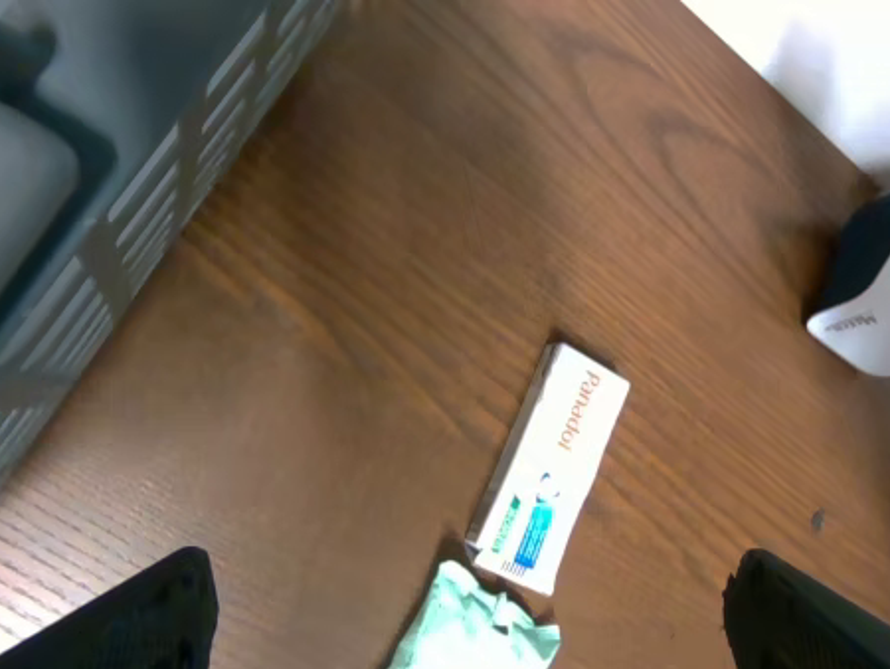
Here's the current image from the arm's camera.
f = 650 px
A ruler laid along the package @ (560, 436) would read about 12.8 centimetres.
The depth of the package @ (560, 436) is 35.6 centimetres.
